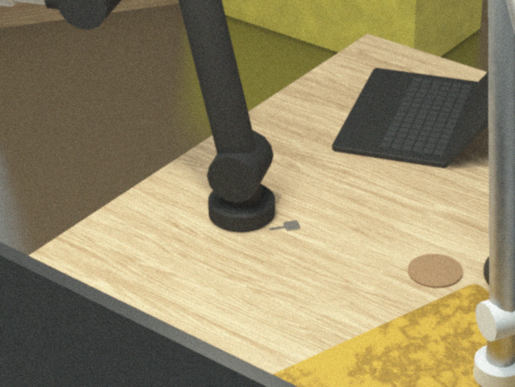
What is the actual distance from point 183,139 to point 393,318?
1.723 m

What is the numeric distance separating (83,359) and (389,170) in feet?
2.921

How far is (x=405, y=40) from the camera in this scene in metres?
4.027

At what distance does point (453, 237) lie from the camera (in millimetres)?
2338

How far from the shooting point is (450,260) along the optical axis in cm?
227.7

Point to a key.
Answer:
[288,226]

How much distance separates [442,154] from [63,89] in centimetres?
176.6

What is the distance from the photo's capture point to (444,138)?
2572mm

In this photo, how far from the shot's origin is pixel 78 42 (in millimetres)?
4290

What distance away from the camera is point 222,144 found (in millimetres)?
2301

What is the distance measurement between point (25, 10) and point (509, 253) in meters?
2.729

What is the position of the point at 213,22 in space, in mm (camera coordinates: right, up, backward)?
(-66, 257, -2197)

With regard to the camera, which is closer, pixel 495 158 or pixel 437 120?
pixel 495 158

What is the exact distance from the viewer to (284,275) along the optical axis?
2260 mm

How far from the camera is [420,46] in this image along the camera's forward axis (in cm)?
404.8

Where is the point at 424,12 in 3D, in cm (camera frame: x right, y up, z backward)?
(45.9, 49.7, -400.2)

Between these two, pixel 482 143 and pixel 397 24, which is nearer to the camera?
pixel 482 143

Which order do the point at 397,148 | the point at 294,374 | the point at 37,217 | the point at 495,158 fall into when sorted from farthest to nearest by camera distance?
the point at 37,217, the point at 397,148, the point at 294,374, the point at 495,158
